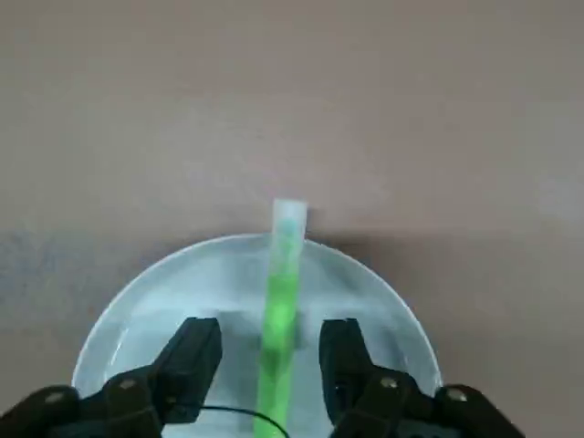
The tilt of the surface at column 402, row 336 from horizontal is 28 deg.
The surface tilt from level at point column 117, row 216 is 0 deg.
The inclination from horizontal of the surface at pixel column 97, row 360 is 42 deg.
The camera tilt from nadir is 2 deg.
